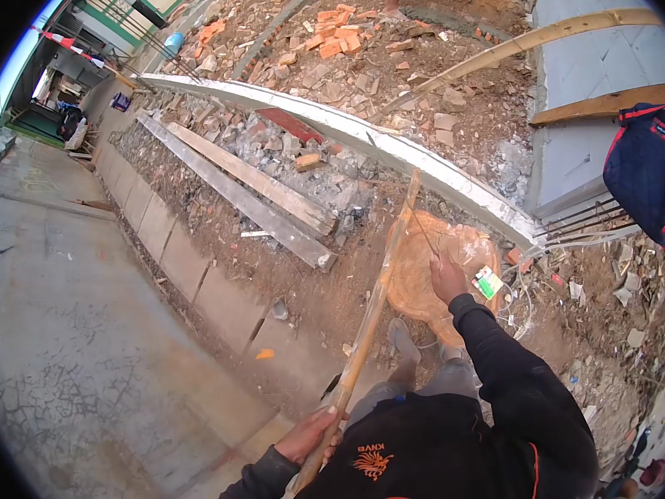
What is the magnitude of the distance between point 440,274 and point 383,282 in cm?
13.0

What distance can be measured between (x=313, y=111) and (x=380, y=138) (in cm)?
42.5

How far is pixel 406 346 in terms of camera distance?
1183mm

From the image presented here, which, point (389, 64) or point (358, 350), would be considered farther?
point (389, 64)

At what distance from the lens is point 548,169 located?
0.82 meters

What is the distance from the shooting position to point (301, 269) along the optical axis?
1.46 m

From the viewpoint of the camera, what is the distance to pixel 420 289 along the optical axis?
0.72m

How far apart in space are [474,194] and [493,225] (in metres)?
0.24

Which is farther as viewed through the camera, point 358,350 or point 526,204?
point 526,204

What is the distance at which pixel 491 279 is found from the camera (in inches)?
24.67

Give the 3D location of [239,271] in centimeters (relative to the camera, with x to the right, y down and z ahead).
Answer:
(-63.6, 14.7, 165.1)

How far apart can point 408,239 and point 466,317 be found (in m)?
0.33

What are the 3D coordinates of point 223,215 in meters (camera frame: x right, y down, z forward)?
(-0.771, -0.240, 1.676)

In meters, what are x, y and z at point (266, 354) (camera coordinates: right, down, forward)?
(-0.445, 0.690, 1.546)

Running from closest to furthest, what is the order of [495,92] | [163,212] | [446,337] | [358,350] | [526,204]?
[358,350] → [446,337] → [526,204] → [495,92] → [163,212]

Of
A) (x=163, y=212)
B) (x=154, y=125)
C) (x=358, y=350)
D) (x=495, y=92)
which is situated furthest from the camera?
(x=154, y=125)

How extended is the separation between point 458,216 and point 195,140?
2.08 m

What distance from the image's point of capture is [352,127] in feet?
3.85

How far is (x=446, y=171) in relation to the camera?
99.9 cm

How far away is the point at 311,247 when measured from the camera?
4.343ft

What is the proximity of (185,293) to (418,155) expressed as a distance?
1.90m

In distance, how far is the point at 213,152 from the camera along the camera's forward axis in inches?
68.12

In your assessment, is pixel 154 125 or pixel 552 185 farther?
pixel 154 125
